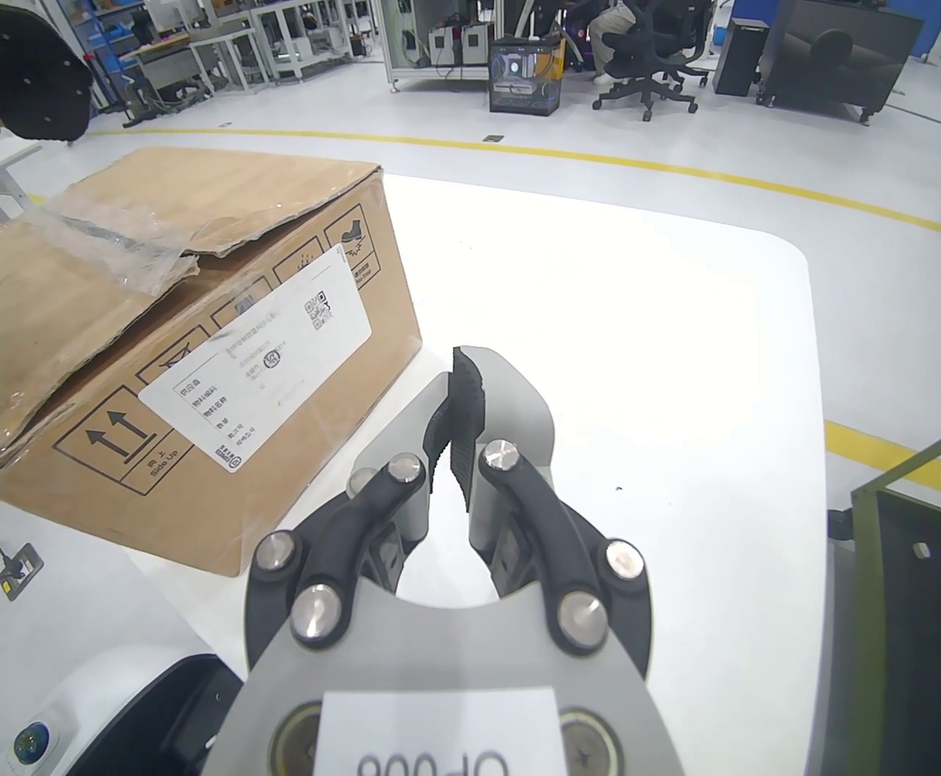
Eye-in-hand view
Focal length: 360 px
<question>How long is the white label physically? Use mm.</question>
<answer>About 127 mm.</answer>
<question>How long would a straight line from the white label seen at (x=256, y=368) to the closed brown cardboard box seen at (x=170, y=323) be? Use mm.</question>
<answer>About 50 mm.</answer>
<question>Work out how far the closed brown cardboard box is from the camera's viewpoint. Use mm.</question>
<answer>About 149 mm.</answer>
